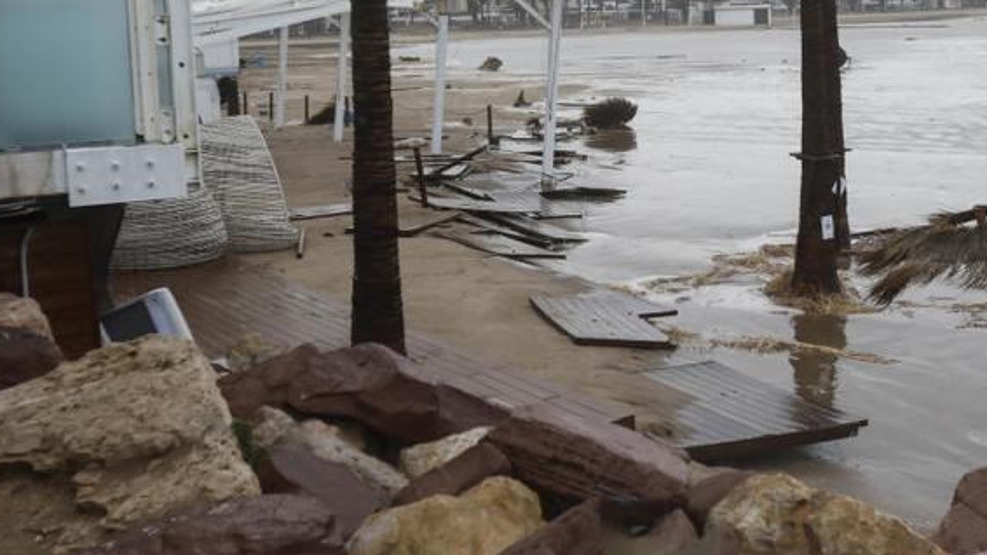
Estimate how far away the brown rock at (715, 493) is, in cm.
475.4
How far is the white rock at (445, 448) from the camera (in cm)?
525.8
